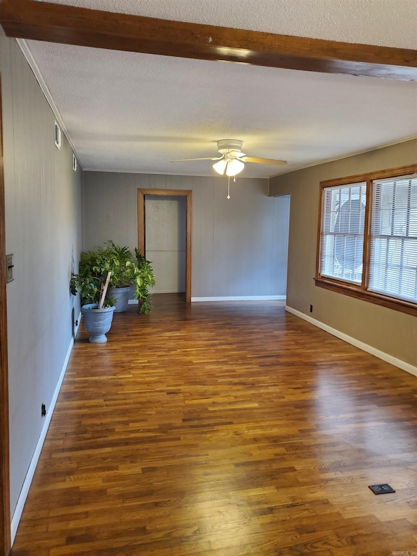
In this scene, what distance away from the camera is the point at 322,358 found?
178 inches

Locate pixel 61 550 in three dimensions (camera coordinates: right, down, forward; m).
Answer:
(-0.65, 1.21, 1.79)

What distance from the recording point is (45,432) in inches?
109

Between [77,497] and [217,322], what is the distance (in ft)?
13.3

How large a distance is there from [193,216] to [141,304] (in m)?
1.85

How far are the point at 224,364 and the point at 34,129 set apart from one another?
111 inches

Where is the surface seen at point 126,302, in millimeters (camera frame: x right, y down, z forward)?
(-1392, 422, 6871)

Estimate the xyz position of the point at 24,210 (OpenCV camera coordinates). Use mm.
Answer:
(-990, -361, 2170)

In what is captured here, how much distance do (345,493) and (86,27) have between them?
2.62 metres

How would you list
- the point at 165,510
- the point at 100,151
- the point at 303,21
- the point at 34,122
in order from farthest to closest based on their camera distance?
the point at 100,151 > the point at 34,122 > the point at 165,510 > the point at 303,21

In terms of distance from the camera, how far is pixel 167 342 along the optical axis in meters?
5.02

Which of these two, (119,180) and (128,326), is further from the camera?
(119,180)

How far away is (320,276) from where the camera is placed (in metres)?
5.87

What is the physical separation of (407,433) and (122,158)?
465 cm

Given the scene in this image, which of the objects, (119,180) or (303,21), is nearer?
(303,21)

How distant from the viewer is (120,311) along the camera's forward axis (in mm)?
6680

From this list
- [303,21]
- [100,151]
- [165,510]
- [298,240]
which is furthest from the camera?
[298,240]

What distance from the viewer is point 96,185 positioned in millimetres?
6859

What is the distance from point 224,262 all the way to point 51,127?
4.80m

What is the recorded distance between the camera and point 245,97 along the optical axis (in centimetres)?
282

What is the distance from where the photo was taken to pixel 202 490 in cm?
222

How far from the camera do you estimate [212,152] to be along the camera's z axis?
5039 millimetres

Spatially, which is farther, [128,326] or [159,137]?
[128,326]
